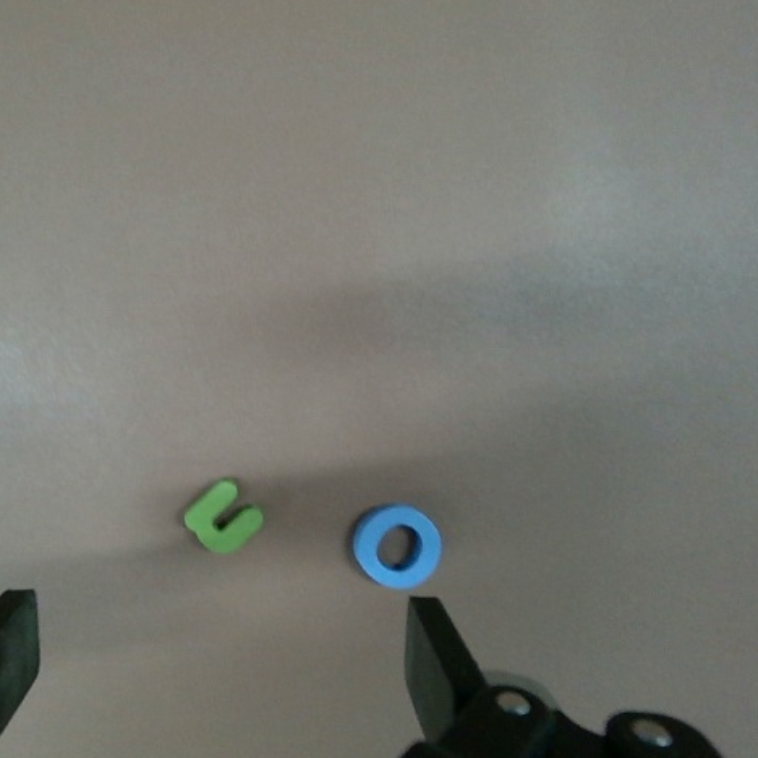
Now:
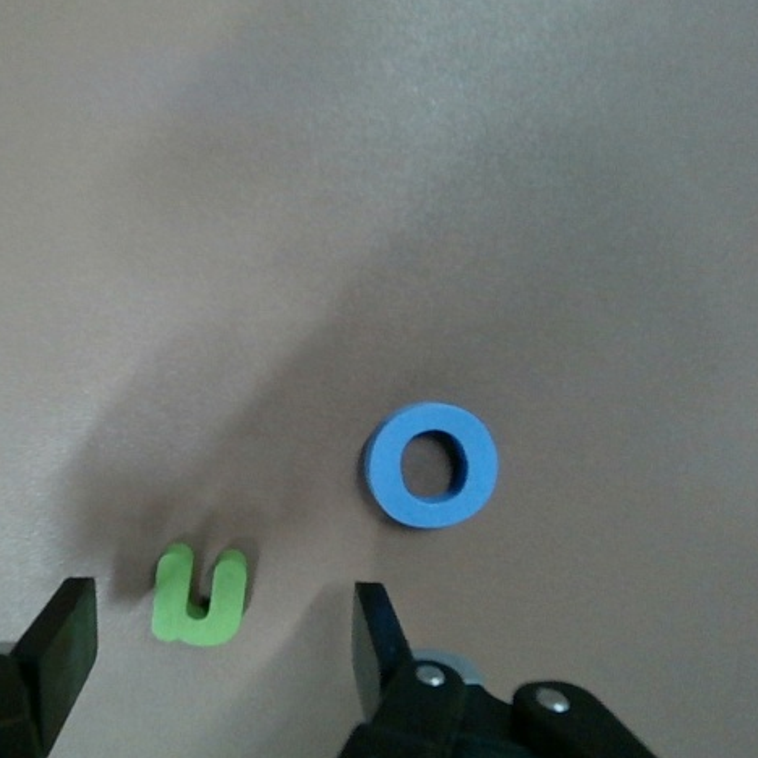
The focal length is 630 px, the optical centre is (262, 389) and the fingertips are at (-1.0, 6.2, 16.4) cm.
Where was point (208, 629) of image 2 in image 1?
[222, 541]
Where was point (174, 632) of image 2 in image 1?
[199, 527]
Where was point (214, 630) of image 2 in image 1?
[226, 543]
